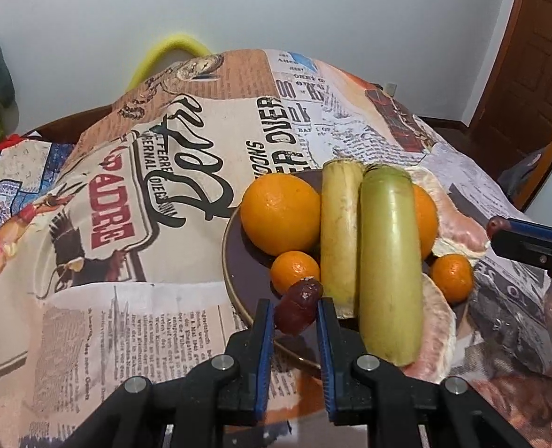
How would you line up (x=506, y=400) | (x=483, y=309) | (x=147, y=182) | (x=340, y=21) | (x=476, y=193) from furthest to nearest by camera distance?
(x=340, y=21) > (x=476, y=193) > (x=147, y=182) > (x=483, y=309) > (x=506, y=400)

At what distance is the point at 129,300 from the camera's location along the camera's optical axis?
16.8cm

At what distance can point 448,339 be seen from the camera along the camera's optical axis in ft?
0.449

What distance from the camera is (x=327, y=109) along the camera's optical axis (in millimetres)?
457

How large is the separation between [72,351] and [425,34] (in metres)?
2.011

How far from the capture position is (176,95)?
0.414 metres

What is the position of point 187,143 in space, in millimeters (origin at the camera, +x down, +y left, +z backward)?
(-101, 112, -339)

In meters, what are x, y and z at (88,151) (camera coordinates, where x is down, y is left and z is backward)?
(-0.124, 0.319, -0.403)

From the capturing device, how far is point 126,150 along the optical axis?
11.00 inches

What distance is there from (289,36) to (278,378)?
4.849 ft

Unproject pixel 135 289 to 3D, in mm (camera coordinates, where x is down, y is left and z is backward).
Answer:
(43, 95, -174)

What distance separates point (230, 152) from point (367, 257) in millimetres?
238

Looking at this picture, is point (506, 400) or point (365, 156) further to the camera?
point (365, 156)

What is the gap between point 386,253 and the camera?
0.136 m

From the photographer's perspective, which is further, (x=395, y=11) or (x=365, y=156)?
(x=395, y=11)

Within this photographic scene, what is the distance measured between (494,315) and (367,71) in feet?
5.429

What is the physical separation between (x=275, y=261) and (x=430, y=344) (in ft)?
0.358

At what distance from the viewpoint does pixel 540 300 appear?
19.8 cm

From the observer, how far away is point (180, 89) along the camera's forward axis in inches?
16.96

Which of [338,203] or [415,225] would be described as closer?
[415,225]

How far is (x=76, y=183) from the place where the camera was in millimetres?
276

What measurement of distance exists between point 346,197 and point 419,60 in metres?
1.869

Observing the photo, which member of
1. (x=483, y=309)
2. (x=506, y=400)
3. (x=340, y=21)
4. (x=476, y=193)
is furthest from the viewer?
(x=340, y=21)
